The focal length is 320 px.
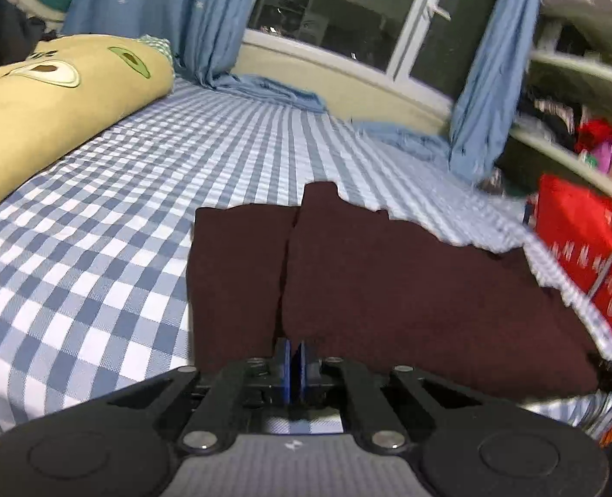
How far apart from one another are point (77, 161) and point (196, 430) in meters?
0.46

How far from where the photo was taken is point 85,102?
386 millimetres

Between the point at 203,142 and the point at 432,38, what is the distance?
4.973ft

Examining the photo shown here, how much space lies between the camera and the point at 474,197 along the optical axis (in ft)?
3.50

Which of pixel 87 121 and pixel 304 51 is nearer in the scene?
pixel 87 121

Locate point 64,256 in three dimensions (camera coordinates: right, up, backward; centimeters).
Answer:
(-20.7, -0.3, -21.8)

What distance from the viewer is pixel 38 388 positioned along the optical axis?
126 mm

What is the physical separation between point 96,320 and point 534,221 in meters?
1.35

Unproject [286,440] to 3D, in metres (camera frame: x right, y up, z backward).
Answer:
(-0.004, -0.040, -0.058)

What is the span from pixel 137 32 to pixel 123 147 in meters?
1.18

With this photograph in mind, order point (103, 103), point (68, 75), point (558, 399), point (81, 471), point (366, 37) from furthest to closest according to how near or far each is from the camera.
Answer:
point (366, 37) → point (103, 103) → point (68, 75) → point (558, 399) → point (81, 471)

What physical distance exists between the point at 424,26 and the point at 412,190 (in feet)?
4.05

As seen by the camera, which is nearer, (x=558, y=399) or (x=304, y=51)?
(x=558, y=399)

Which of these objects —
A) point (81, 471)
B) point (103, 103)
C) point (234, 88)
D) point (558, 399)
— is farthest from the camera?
point (234, 88)

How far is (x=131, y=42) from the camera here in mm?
632

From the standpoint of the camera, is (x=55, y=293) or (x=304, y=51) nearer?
(x=55, y=293)

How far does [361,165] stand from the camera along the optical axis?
80.0cm

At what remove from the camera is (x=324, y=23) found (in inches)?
52.85

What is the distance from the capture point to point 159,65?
28.03 inches

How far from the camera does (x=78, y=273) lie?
8.22 inches

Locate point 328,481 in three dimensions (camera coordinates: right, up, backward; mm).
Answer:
(4, -41, -46)

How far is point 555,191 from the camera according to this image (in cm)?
78.6
